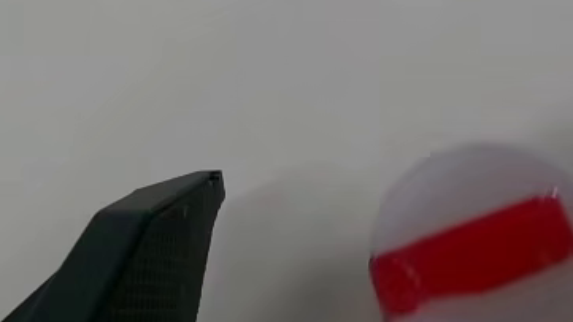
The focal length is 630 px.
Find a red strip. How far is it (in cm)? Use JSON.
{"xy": [500, 246], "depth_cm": 9.0}
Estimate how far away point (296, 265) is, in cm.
9.5
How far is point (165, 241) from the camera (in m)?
0.076
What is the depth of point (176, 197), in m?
0.083
